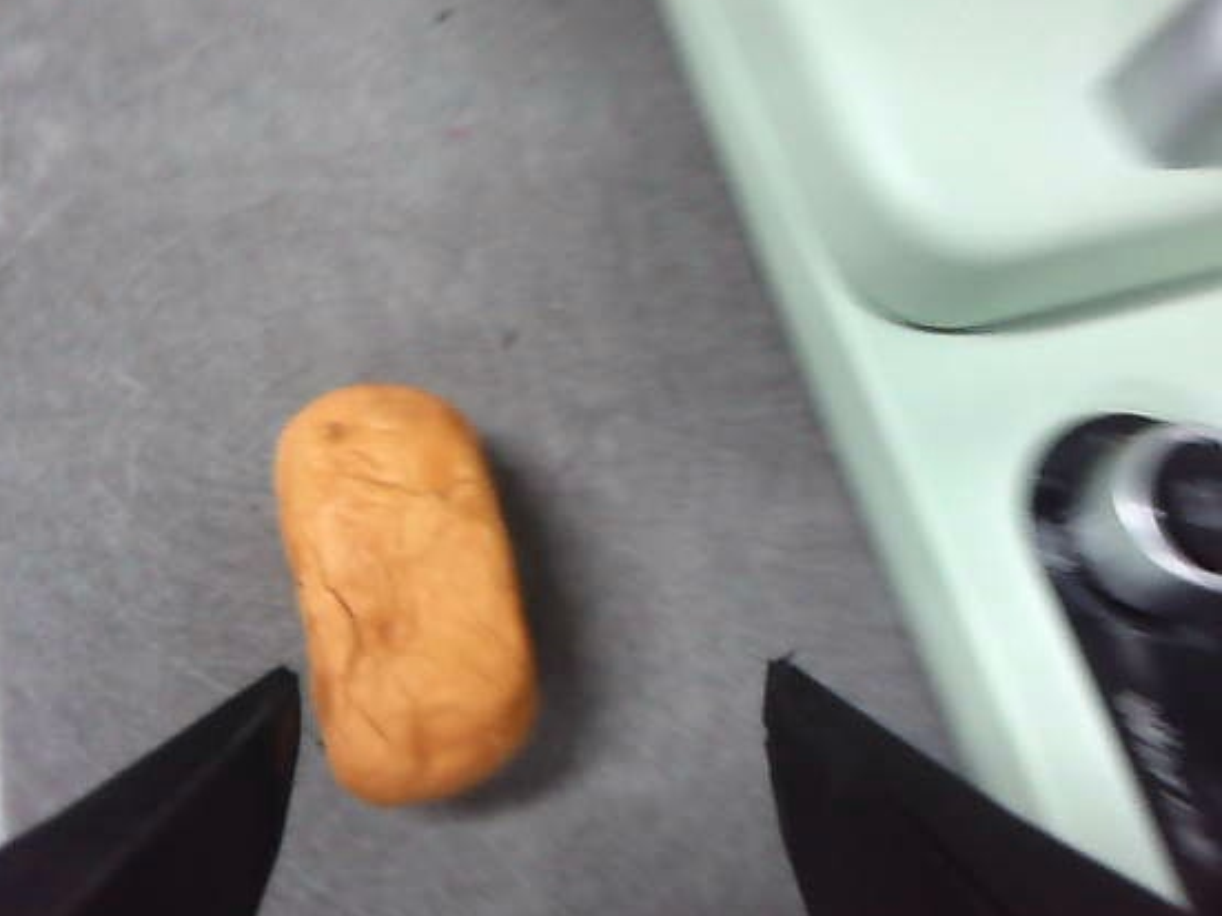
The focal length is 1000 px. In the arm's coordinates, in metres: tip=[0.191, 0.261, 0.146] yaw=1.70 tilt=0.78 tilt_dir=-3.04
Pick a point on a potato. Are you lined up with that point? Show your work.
Potato: pixel (391, 522)
Where the gripper would land, going straight down: (513, 790)
Gap right in the image ~ -0.027 m
Gap up in the image ~ 0.048 m
Image right, in the arm's axes = (cos(yaw), sin(yaw)) = (cos(1.70), sin(1.70)) = (-0.129, 0.992)
Image up, in the arm's axes = (-sin(yaw), cos(yaw)) = (-0.992, -0.129)
Move = gap right * image right + gap up * image up = -0.027 * (-0.129, 0.992) + 0.048 * (-0.992, -0.129) = (-0.044, -0.033) m
Goal = tip + move = (0.191, 0.261) + (-0.044, -0.033) = (0.147, 0.228) m
Length of the move = sqrt((-0.044)**2 + (-0.033)**2) = 0.055 m
Lined up (within 0.02 m)? 0.055 >= 0.02, so no
